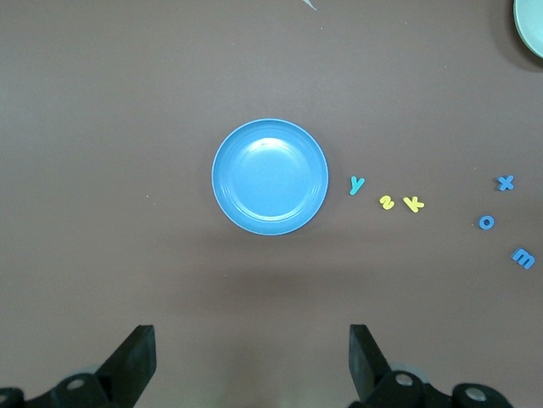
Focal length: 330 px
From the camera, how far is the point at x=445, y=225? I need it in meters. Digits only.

0.583

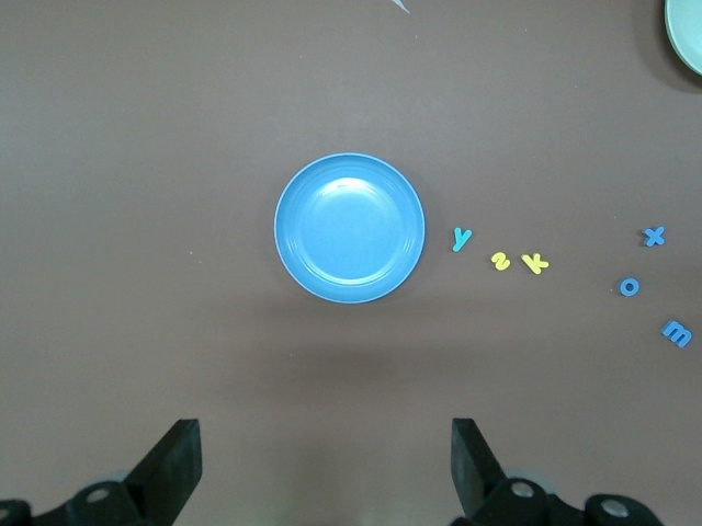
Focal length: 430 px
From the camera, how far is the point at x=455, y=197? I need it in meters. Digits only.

0.570

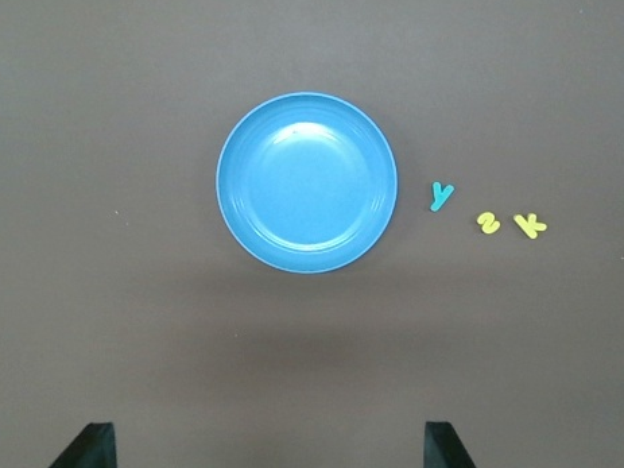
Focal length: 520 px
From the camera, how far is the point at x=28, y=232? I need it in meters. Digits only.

0.615

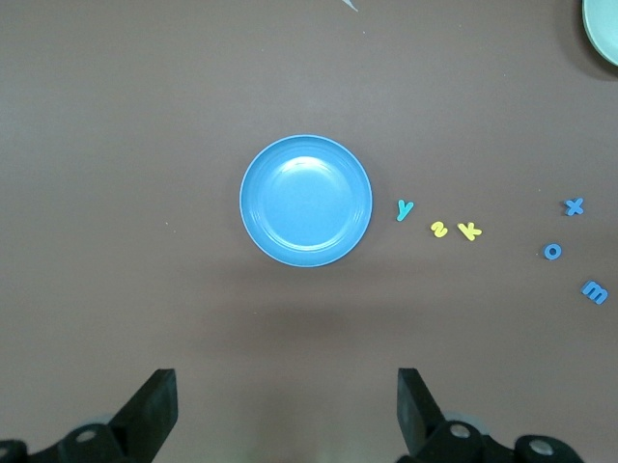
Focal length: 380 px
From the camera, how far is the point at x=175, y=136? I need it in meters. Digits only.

0.573

